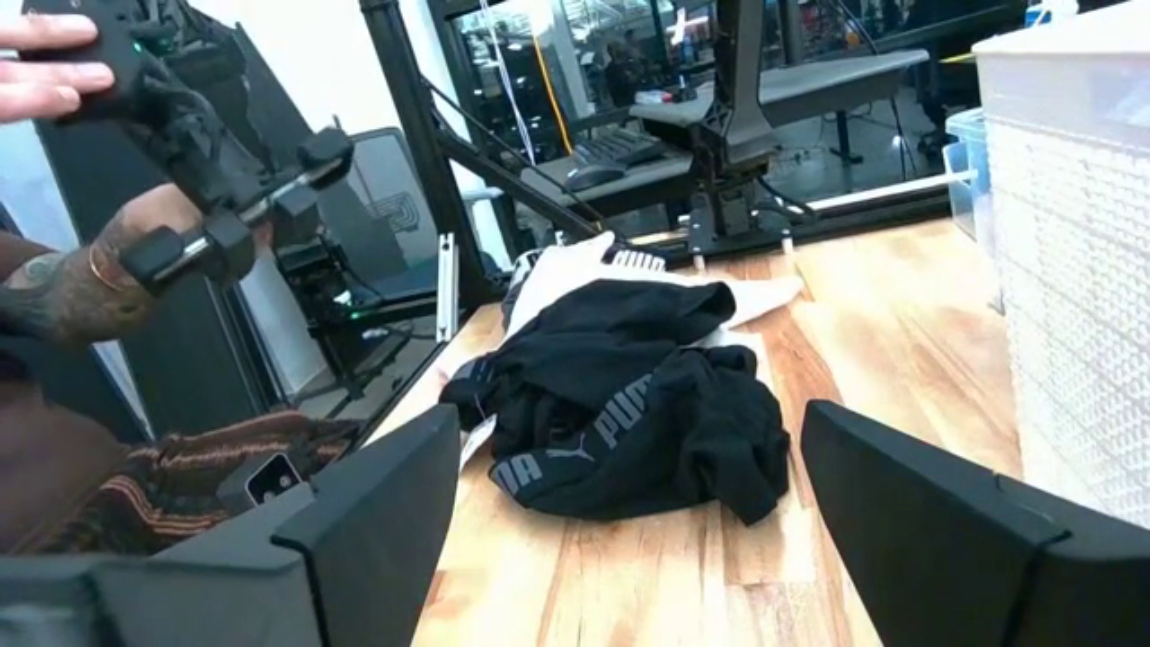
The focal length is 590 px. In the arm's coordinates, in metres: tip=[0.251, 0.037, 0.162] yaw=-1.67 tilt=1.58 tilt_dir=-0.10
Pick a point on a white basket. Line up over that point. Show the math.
White basket: pixel (1064, 72)
Where the gripper would land: below the picture
Offset right in the picture ≈ 0.134 m
Offset up in the picture ≈ 0.082 m
Picture right, in the arm's axes = (cos(yaw), sin(yaw)) = (cos(-1.67), sin(-1.67)) = (-0.099, -0.995)
Picture up, in the arm's axes = (-sin(yaw), cos(yaw)) = (0.995, -0.099)
Move = offset right * picture right + offset up * picture up = 0.134 * (-0.099, -0.995) + 0.082 * (0.995, -0.099) = (0.068, -0.141) m
New position = tip + move = (0.251, 0.037) + (0.068, -0.141) = (0.319, -0.104) m
Length of the move = sqrt(0.068^2 + (-0.141)^2) = 0.157 m
Lined up already (within 0.02 m)? 0.157 >= 0.02, so no
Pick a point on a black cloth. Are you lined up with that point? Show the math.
Black cloth: pixel (640, 432)
Where the gripper would land: below the picture
Offset right in the picture ≈ -0.015 m
Offset up in the picture ≈ 0.202 m
Picture right, in the arm's axes = (cos(yaw), sin(yaw)) = (cos(-1.67), sin(-1.67)) = (-0.099, -0.995)
Picture up, in the arm's axes = (-sin(yaw), cos(yaw)) = (0.995, -0.099)
Move = offset right * picture right + offset up * picture up = -0.015 * (-0.099, -0.995) + 0.202 * (0.995, -0.099) = (0.202, -0.005) m
New position = tip + move = (0.251, 0.037) + (0.202, -0.005) = (0.453, 0.032) m
Length of the move = sqrt(0.202^2 + (-0.005)^2) = 0.202 m
Lined up (within 0.02 m)? 0.202 >= 0.02, so no
